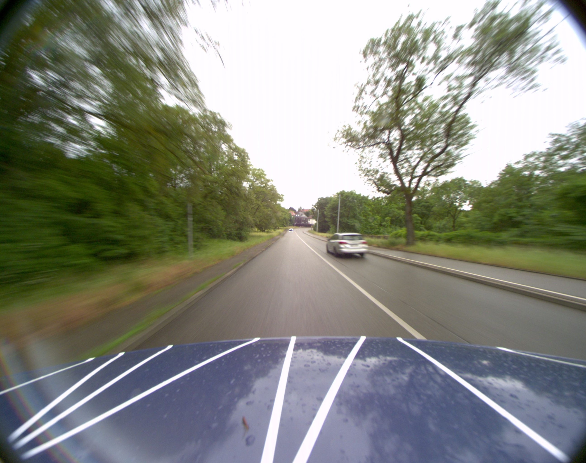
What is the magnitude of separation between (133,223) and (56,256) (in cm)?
227

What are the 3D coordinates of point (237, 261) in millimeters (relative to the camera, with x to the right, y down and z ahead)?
(-2892, 1418, 10522)

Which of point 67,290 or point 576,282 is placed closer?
point 67,290

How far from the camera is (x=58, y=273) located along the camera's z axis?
512 centimetres

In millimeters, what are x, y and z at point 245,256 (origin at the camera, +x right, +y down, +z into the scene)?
(-2869, 1368, 12176)

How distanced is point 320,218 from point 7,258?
77.2m

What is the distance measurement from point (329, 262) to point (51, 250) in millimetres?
9896

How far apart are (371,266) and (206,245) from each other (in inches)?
422

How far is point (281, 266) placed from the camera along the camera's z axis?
9724 millimetres

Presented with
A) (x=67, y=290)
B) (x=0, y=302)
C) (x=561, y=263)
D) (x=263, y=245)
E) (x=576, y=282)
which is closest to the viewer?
(x=0, y=302)

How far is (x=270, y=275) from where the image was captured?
26.1ft

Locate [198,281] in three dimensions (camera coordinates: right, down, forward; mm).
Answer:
(-3043, 1500, 6528)

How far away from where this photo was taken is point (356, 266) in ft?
32.3

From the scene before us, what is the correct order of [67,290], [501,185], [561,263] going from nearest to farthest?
[67,290]
[561,263]
[501,185]

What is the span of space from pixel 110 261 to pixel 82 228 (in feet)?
4.31

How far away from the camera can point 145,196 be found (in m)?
9.36

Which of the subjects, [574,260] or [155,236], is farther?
[574,260]

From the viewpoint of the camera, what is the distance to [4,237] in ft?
13.6

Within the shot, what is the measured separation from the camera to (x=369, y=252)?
10.4 meters

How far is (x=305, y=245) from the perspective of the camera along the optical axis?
23561mm

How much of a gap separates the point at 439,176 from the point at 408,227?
6.49 m

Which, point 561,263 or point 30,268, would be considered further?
point 561,263

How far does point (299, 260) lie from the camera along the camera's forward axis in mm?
11802
